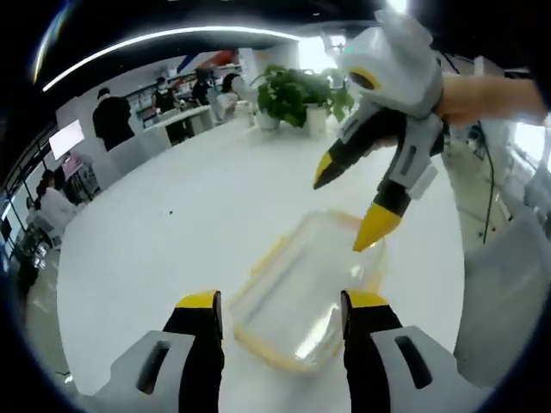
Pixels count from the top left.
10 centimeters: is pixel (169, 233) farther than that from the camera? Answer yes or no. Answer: yes
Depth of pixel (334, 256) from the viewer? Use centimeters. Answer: The depth is 25 centimeters.
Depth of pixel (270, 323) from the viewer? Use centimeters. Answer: Around 19 centimeters.
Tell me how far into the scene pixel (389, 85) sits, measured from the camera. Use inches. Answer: 3 inches from the camera.
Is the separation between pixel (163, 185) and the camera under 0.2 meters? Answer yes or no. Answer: no
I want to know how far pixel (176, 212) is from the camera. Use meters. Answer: Maybe 0.37 meters.
